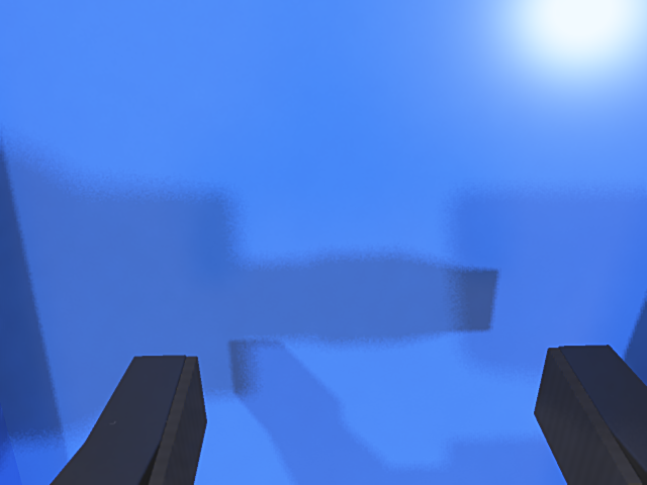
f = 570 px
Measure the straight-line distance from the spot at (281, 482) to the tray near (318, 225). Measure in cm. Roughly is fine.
Around 8cm.
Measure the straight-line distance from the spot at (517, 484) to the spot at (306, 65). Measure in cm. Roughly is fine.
Around 13cm.
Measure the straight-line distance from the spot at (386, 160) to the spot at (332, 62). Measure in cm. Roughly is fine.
Around 2cm.
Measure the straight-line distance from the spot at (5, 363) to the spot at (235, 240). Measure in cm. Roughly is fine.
Around 6cm.
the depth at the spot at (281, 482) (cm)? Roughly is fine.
I'd estimate 16cm.
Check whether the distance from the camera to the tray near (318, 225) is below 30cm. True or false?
true
